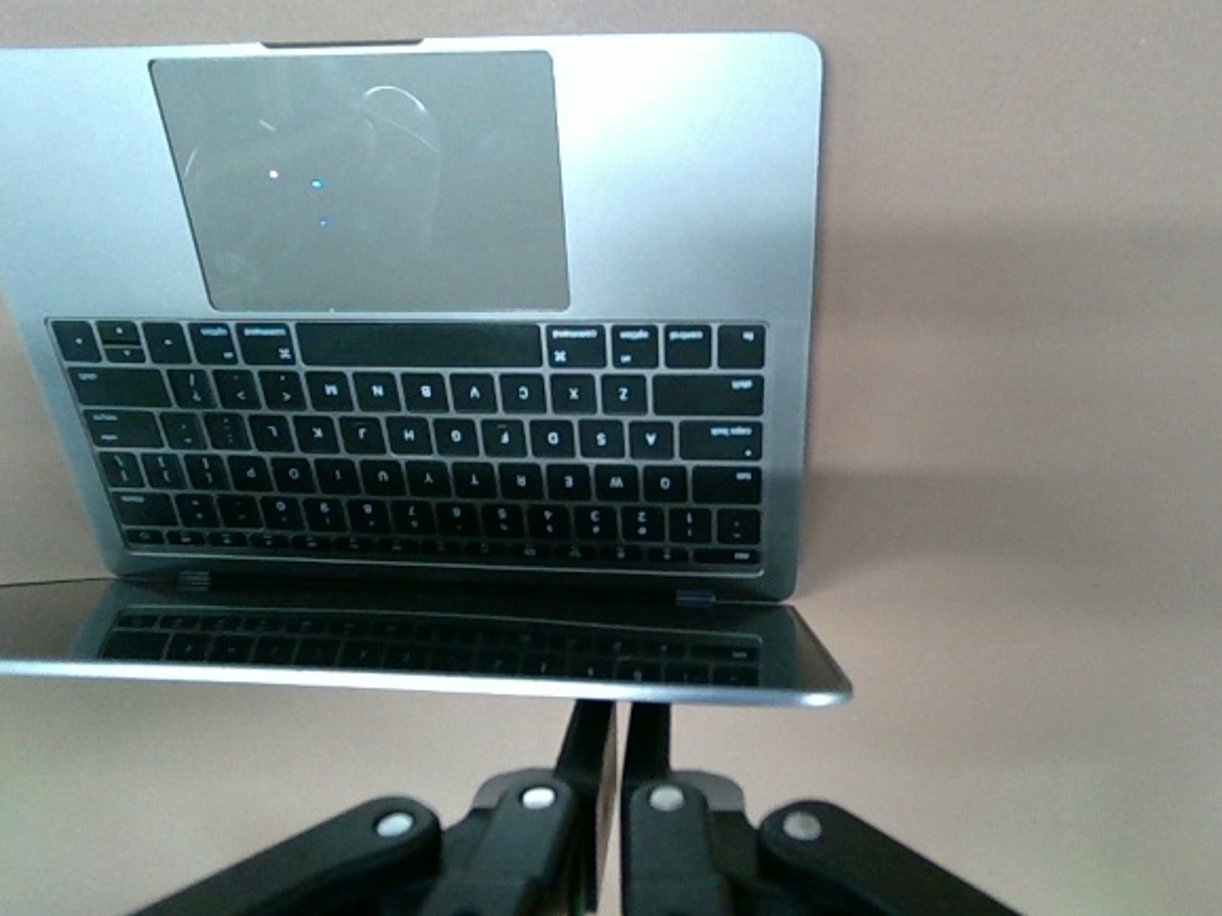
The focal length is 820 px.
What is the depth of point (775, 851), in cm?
10.6
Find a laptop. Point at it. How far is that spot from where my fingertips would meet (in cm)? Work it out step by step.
Where the fingertips would meet: at (626, 737), depth ~ 16.4 cm
Laptop: at (414, 336), depth ~ 29.9 cm
Ahead = object depth - fingertip depth = 29.9 - 16.4 = 13.5 cm
Right of the fingertips ~ -8.7 cm
Down from the fingertips ~ -9.8 cm
Distance = sqrt(ahead**2 + right**2 + down**2) = sqrt(13.5**2 + (-8.7)**2 + (-9.8)**2) = 18.8 cm
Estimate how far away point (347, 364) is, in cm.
30.5
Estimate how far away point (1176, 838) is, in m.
0.382
